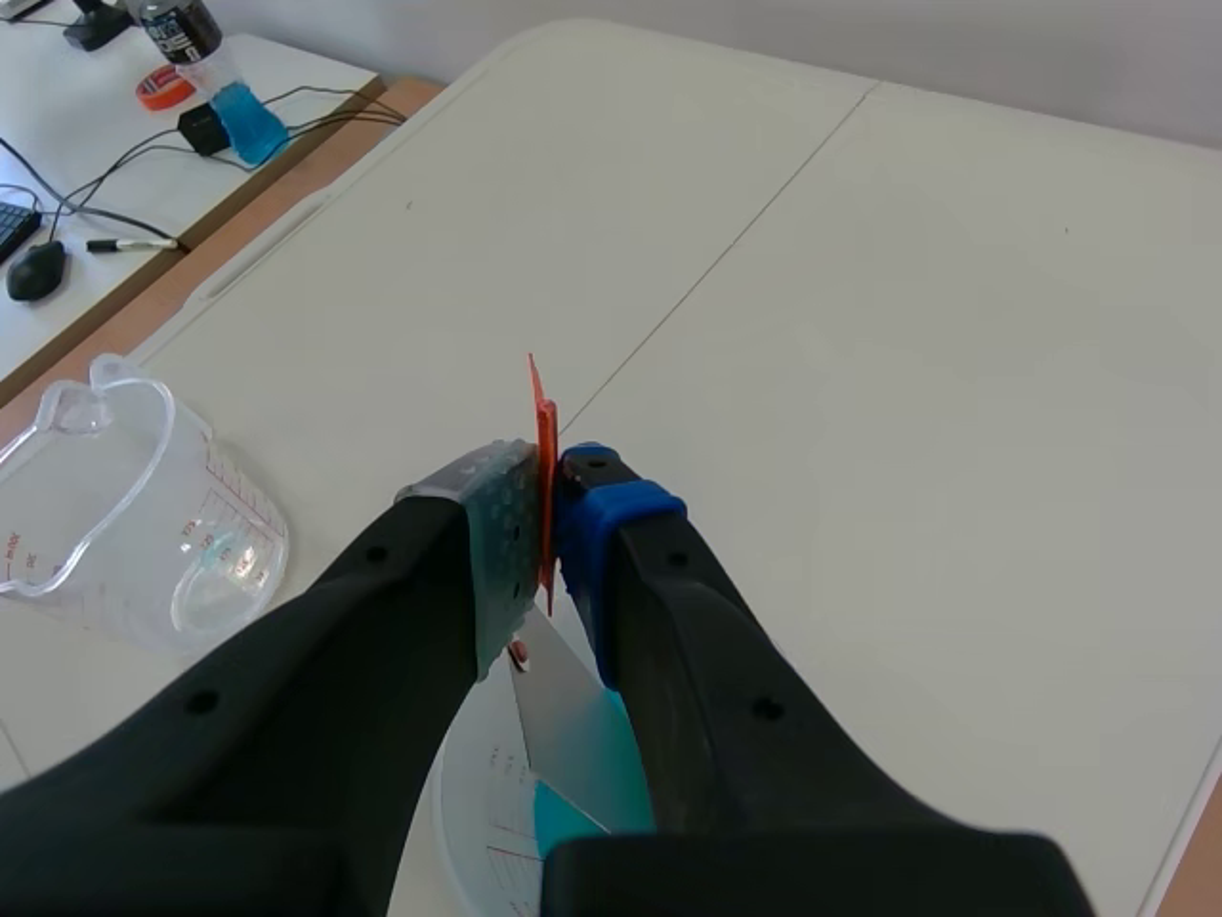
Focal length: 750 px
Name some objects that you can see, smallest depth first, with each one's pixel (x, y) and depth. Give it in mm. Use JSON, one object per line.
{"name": "clear plastic measuring cup", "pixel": [121, 512], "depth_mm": 241}
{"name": "clear bottle with blue liquid", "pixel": [186, 33], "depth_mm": 805}
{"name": "black power adapter", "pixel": [201, 127], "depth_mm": 936}

